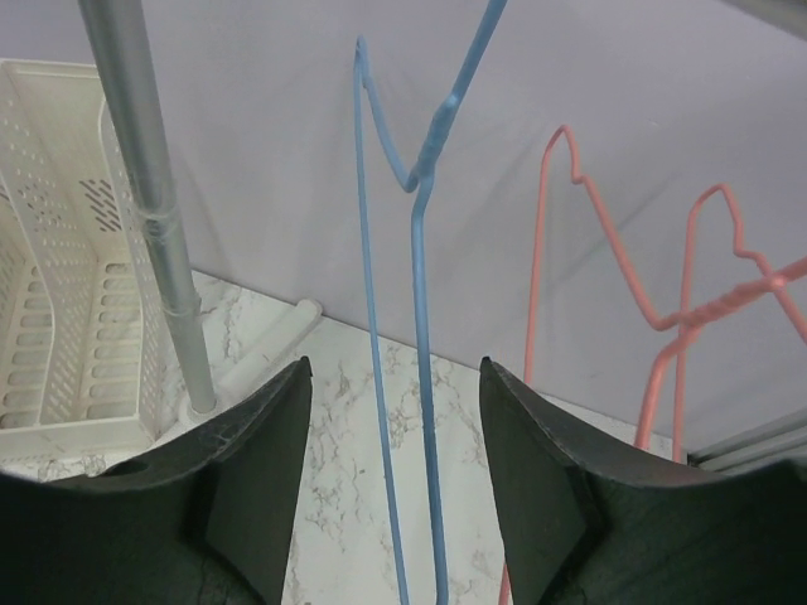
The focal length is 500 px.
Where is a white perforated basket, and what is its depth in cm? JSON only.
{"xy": [82, 328], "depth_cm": 55.8}
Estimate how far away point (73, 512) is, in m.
0.045
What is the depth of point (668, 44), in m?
0.299
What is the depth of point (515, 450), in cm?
10.3
